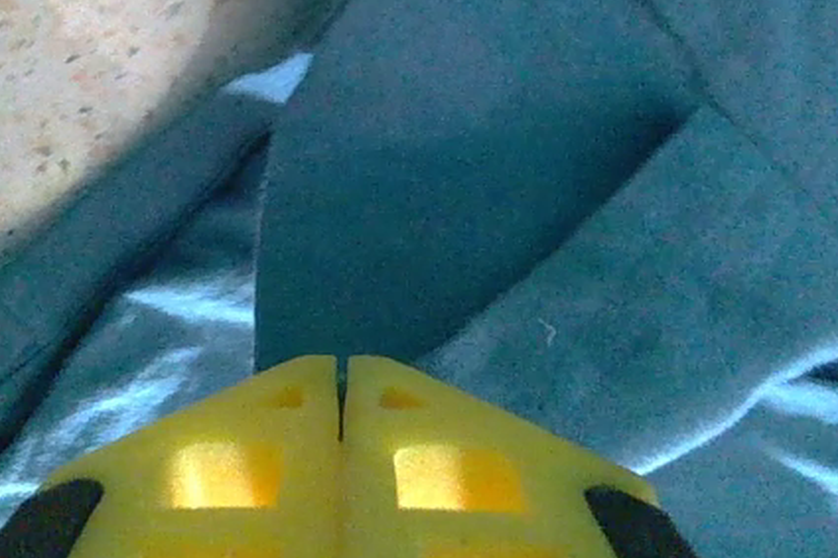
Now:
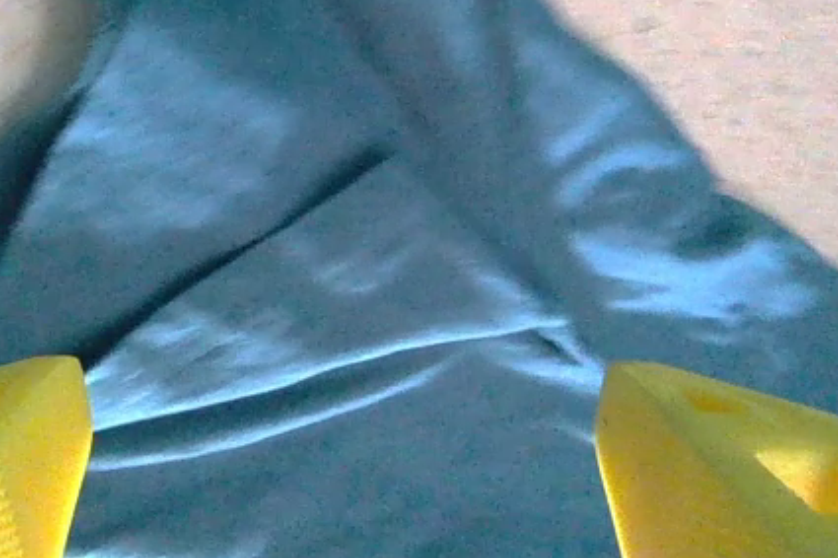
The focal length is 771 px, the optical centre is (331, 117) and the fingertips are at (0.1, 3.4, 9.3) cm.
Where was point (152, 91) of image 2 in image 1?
[389, 52]
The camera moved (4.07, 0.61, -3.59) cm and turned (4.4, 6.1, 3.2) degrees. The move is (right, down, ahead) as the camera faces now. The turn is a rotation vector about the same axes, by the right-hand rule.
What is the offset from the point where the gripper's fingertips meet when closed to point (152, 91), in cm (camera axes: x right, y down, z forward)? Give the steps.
Match in image 1: (389, 52)
Lens distortion: small
Corrected for the turn = (389, 52) rotated by (-4.4, -6.1, -3.2) degrees = (305, 111)
Disparity in x = 305 − 152 = 153 px
Pixels from centre = 305 − 331 = -26 px
Depth = (focal length × move right − pixels from centre × move ahead) / disparity = (771 × 4.07 − (-26) × (-3.59)) / 153 = (3137.97 − 93.34) / 153 = 3044.63 / 153 = 19.9 cm
Right of the camera = (x − centre x) × depth / focal length = (152 − 331) × 19.9 / 771 = -4.6 cm
Down from the camera = (y − centre y) × depth / focal length = (91 − 117) × 19.9 / 771 = -0.7 cm
Offset = (right, down, depth) − fingertips = (-4.6, -0.7, 19.9) − (0.1, 3.4, 9.3) = (-4.7, -4.1, 10.6) cm
Is that point where the fingertips would close? no
